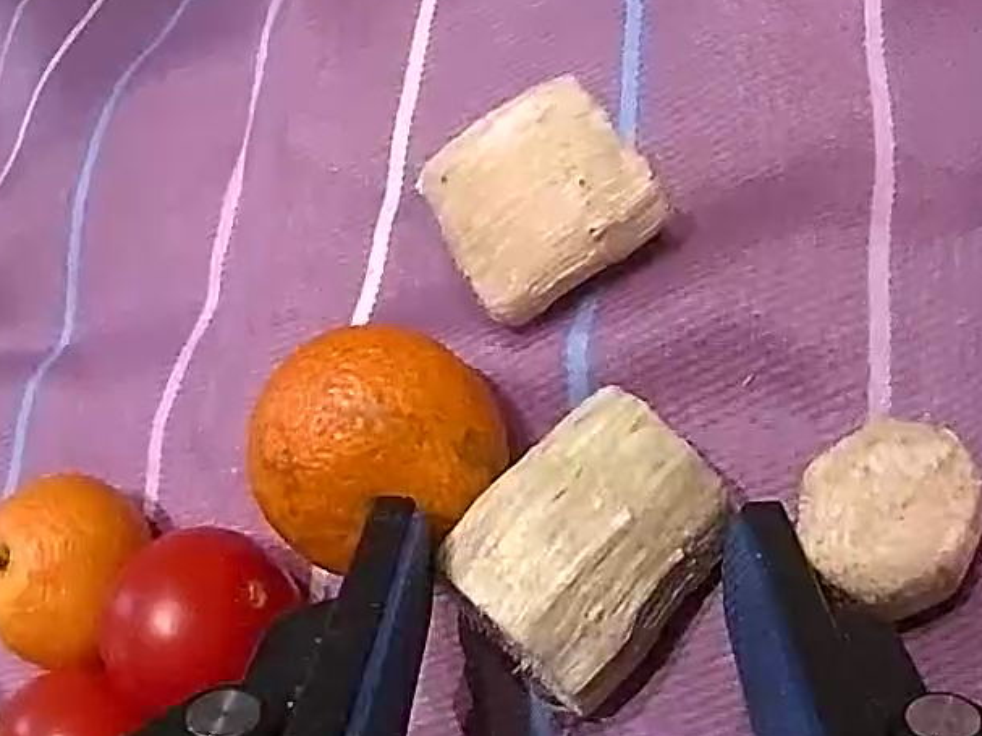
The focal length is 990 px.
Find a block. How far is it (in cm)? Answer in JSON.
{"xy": [547, 196], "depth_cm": 14.0}
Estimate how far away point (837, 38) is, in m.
0.16
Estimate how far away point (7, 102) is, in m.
0.25
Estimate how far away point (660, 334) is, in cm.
14.5
